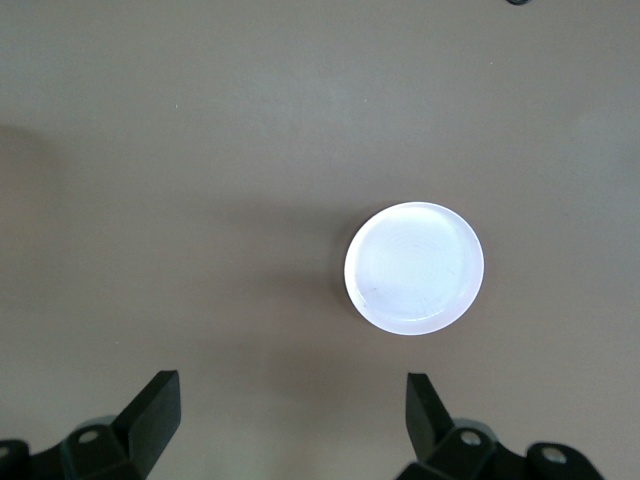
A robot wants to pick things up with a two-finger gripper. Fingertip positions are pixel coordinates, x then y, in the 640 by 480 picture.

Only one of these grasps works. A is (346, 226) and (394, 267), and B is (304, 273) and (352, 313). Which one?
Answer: A

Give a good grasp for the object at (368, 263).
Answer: [[408, 258], [434, 198]]

